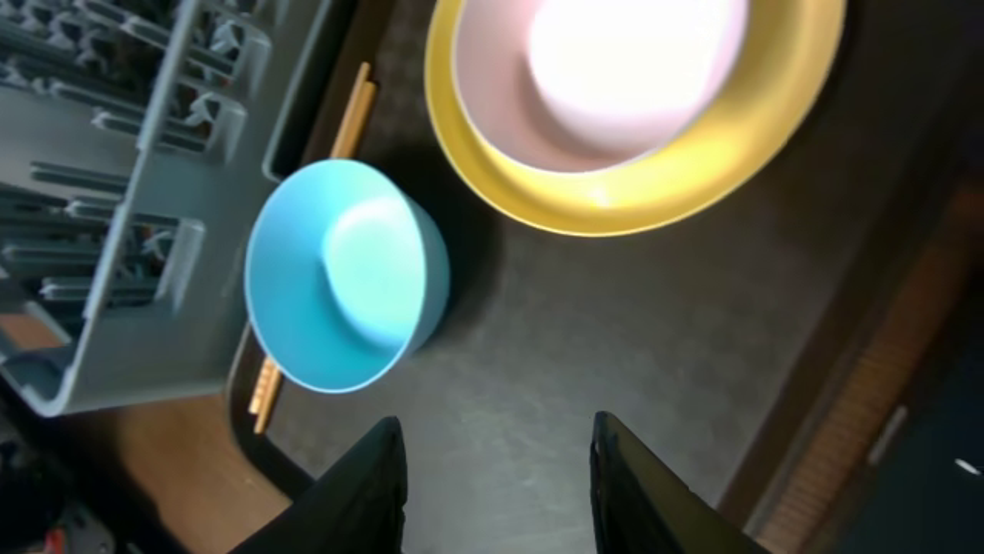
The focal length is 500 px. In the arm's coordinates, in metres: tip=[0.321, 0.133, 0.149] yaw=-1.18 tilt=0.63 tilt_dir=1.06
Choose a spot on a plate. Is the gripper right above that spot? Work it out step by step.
Plate: at (623, 200)
Spot straight below the gripper: (625, 364)
Error right in the image: about 0.002 m
Error up in the image: about 0.078 m
Image right, in the arm's axes = (cos(yaw), sin(yaw)) = (cos(-1.18), sin(-1.18)) = (0.381, -0.925)
Image up, in the arm's axes = (-sin(yaw), cos(yaw)) = (0.925, 0.381)
Move = error right * image right + error up * image up = 0.002 * (0.381, -0.925) + 0.078 * (0.925, 0.381) = (0.073, 0.028) m
Target = tip + move = (0.321, 0.133) + (0.073, 0.028) = (0.394, 0.161) m
Length of the move = sqrt(0.073^2 + 0.028^2) = 0.078 m
Lined up (within 0.02 m)? 0.078 >= 0.02, so no
